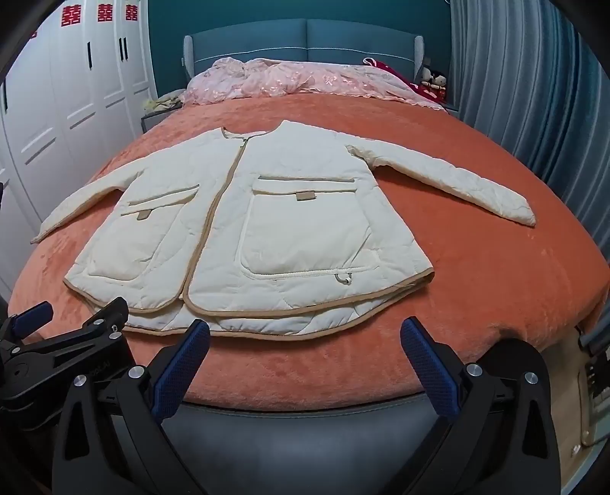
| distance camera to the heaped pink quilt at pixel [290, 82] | 1136 millimetres |
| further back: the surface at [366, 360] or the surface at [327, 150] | the surface at [327, 150] |
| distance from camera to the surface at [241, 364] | 200 millimetres |
